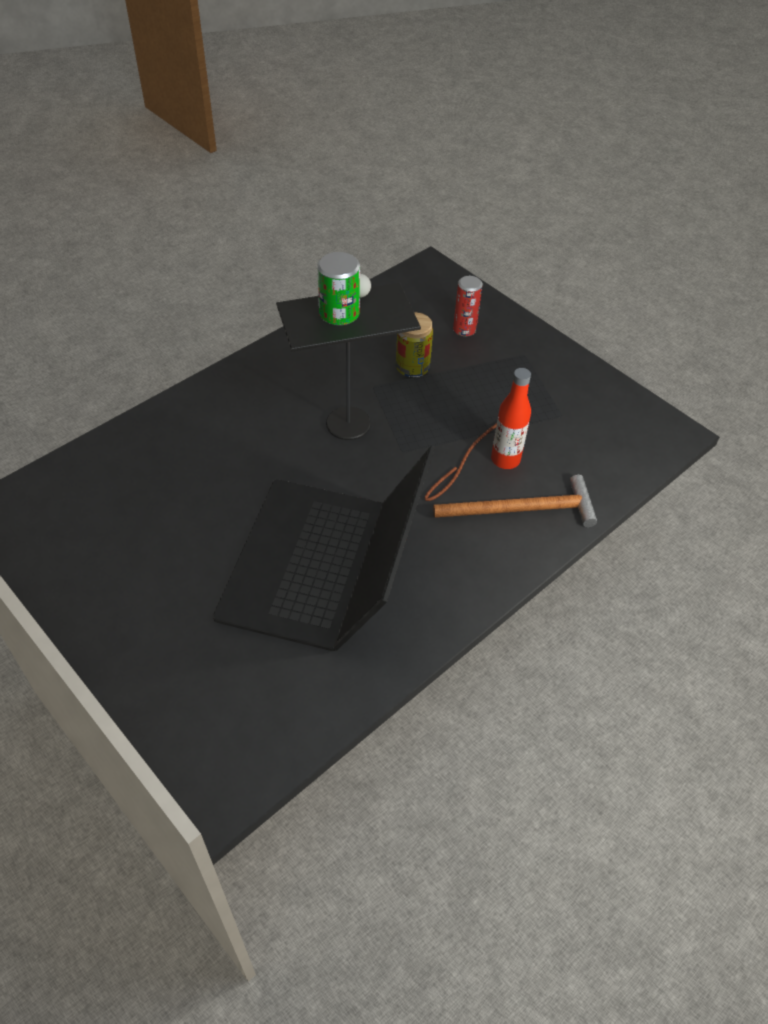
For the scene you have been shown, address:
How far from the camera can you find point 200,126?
3791 mm

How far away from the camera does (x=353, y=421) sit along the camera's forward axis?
1.866 meters

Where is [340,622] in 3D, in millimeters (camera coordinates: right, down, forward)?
(-75, 192, 1561)

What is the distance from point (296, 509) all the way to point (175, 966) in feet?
3.330

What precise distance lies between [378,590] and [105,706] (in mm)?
486

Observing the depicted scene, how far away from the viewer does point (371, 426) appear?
187.0 centimetres

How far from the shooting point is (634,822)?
2109 mm

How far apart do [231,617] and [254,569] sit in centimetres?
10.6

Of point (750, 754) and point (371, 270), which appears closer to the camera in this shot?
point (750, 754)

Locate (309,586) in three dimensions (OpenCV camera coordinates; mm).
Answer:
(-133, 133, 1605)

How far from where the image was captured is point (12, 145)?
3.849m

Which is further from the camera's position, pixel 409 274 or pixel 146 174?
pixel 146 174

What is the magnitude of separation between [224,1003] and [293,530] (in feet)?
3.297

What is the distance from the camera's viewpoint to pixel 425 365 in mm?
1942

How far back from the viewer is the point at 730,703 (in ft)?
7.568

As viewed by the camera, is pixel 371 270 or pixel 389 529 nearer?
pixel 389 529

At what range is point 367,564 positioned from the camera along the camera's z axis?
1590mm

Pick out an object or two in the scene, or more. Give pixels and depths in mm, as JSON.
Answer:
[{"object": "hammer", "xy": [527, 504], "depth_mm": 1721}]
